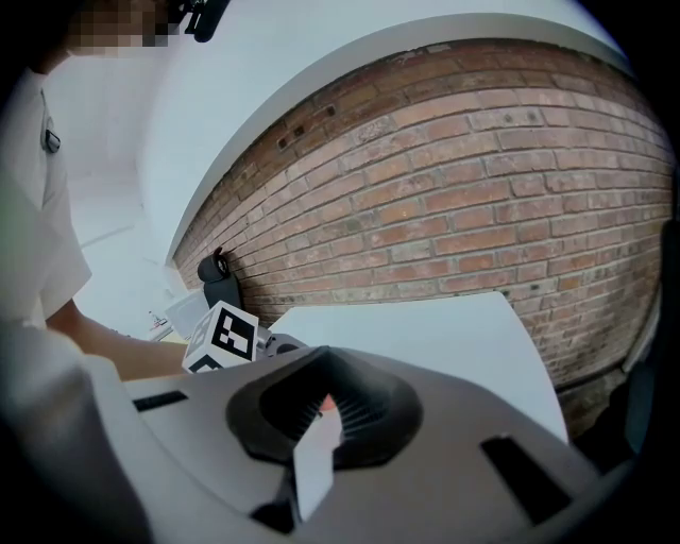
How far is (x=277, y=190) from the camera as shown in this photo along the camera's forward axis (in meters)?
0.521

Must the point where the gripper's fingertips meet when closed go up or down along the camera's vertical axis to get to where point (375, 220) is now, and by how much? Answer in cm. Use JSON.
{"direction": "up", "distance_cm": 19.6}

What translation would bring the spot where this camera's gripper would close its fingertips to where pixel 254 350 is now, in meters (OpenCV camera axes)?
(-0.091, 0.039, 0.058)

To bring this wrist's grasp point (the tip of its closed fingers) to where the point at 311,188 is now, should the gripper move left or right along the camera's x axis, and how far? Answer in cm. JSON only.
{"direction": "left", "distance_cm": 7.4}

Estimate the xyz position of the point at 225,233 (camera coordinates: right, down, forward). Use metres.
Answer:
(-0.604, -0.206, 0.753)

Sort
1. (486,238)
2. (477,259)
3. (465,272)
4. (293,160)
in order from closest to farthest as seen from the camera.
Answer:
1. (486,238)
2. (477,259)
3. (465,272)
4. (293,160)

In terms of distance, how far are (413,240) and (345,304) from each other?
329mm

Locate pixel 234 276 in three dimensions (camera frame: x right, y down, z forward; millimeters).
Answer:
(-480, 25, 670)

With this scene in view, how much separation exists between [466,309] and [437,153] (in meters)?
0.396

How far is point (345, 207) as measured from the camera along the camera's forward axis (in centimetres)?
45.1

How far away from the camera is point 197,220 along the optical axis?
857 millimetres

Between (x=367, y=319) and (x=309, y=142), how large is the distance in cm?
57.1

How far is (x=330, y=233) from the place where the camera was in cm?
50.5

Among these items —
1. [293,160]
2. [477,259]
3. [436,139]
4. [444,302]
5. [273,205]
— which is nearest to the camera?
[436,139]

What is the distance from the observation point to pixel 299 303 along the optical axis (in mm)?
704

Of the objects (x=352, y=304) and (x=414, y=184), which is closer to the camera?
(x=414, y=184)

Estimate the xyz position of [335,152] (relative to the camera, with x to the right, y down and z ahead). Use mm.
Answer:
(-7, -337, 395)

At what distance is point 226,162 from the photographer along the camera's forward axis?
464 mm

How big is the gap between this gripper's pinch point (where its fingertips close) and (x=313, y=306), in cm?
58.1

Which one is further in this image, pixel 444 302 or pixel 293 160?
pixel 293 160

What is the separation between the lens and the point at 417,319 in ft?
1.298

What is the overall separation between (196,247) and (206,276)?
46.2 cm

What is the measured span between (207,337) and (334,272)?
0.453 m

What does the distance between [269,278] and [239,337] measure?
0.609 meters

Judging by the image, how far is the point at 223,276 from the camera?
706mm

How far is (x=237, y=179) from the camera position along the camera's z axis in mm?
573

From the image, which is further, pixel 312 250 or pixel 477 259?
pixel 312 250
